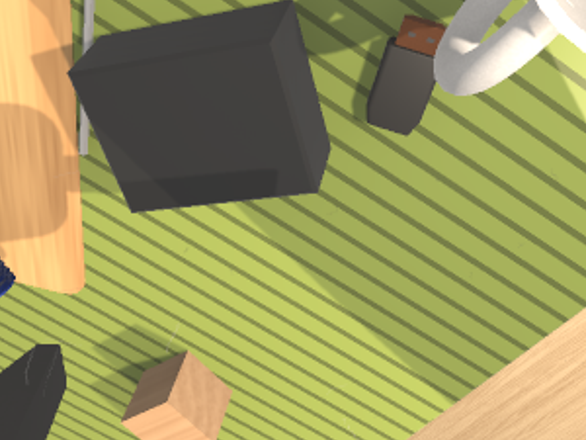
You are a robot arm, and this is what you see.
Q1. Which one is more distant from the lens: the surface at (333,433) or the block at (206,108)?
A1. That would be the surface at (333,433).

Q2. Looking at this photo, what's the depth of the plug at (405,77)?
A2. Roughly 25.0cm.

Q3. how much deeper in the frame is the surface at (229,407) than the hex key at (88,30)
A3. Roughly 11.3cm farther from the camera.

Q4. Could you estimate how far the surface at (518,315) is from the camera?
A4. Its depth is about 30.9cm.

Q5. What's the straight distance from the plug at (405,77) over to the block at (206,108)?
A5. Roughly 6.4cm in a straight line.

Q6. Depth of the surface at (108,243) from the viewer?
A6. Looks like 32.9cm.

